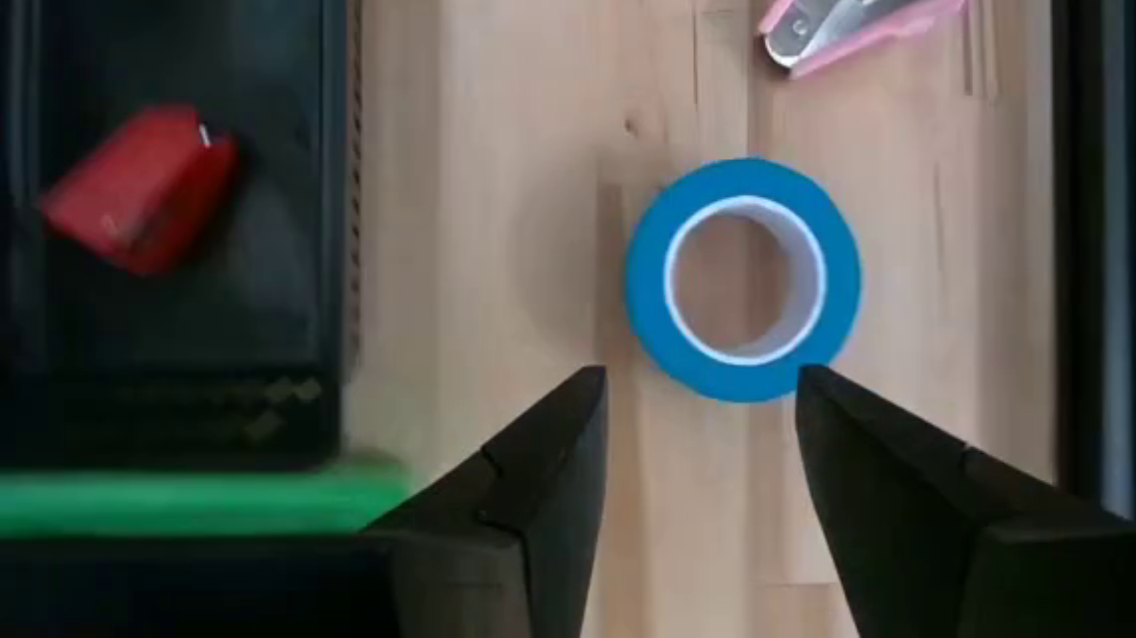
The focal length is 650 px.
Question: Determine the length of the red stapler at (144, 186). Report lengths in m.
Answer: 0.040m

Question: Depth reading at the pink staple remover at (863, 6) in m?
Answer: 0.175m

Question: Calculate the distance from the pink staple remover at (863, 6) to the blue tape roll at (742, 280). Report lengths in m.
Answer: 0.082m

